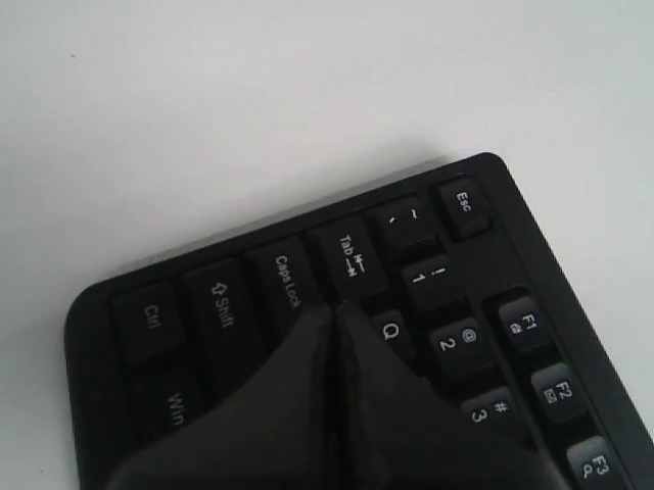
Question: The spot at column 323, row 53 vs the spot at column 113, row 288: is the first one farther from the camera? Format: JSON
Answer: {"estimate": true}

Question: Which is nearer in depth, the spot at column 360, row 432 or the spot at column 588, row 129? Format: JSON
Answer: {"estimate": "spot at column 360, row 432"}

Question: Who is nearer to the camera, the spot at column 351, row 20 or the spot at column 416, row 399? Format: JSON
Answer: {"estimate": "spot at column 416, row 399"}

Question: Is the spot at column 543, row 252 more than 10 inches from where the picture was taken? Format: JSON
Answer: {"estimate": false}

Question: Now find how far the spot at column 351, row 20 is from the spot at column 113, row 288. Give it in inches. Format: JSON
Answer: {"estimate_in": 5}

